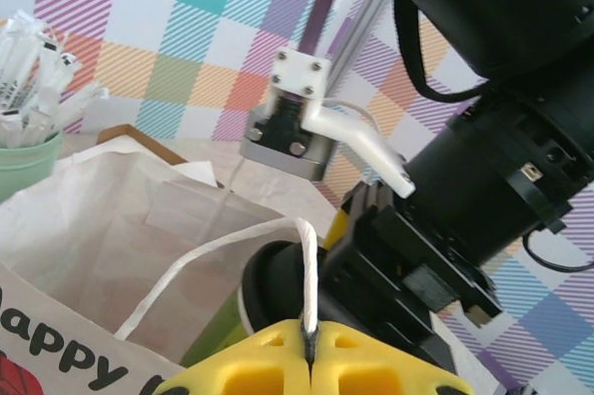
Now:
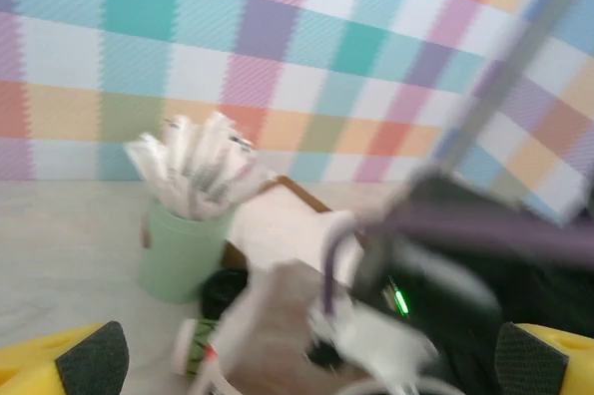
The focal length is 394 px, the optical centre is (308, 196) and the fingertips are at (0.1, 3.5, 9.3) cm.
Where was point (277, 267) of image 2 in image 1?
[110, 152]
